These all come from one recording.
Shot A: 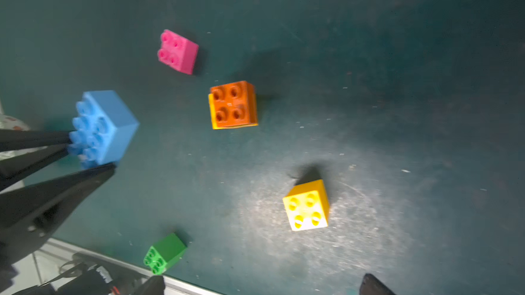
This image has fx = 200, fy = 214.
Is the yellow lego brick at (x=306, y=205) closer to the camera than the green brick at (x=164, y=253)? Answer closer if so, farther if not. closer
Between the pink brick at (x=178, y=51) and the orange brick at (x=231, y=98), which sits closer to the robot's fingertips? orange brick
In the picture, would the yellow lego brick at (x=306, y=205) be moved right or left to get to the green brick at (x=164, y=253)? left
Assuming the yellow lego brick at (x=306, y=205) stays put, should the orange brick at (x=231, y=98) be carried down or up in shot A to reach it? down
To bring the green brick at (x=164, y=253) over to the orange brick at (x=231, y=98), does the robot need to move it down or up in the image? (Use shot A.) up
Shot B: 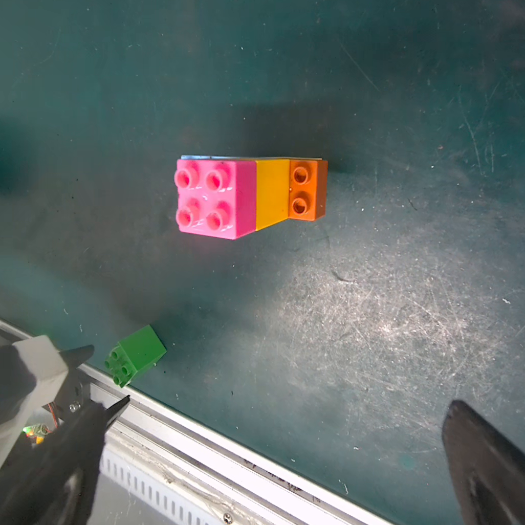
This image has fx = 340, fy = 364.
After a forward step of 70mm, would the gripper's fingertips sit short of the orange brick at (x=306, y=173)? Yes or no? Yes
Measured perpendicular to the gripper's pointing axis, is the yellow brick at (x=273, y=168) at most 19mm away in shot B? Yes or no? No
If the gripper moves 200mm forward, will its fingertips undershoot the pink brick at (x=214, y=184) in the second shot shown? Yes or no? No
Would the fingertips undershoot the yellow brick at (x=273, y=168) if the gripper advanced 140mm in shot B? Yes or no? No
